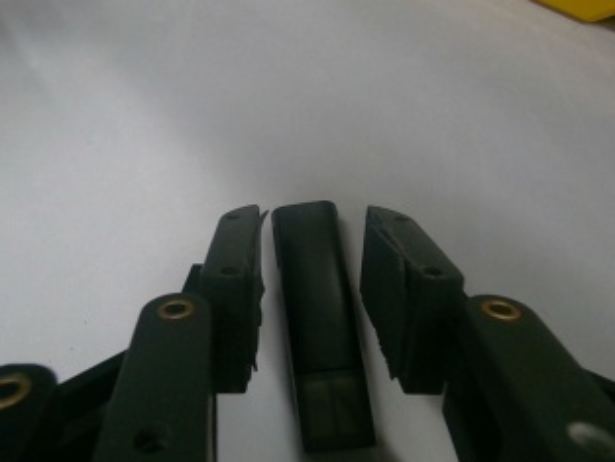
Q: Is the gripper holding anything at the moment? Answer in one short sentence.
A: No, its jaws are open on either side of a dark bar, but they don't appear to be gripping it.
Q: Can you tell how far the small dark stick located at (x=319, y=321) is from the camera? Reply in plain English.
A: 10.2 cm, roughly.
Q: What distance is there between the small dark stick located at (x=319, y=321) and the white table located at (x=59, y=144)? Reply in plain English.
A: Around 11.2 cm, point to point.
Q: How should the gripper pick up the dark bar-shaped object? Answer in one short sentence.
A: Close the jaws gently on its two long sides, then lift it straight up.
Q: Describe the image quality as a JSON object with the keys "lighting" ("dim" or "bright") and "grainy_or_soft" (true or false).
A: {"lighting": "dim", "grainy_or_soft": true}
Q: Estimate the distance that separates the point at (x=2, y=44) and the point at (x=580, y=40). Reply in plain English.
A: Best guess: 23.1 cm.
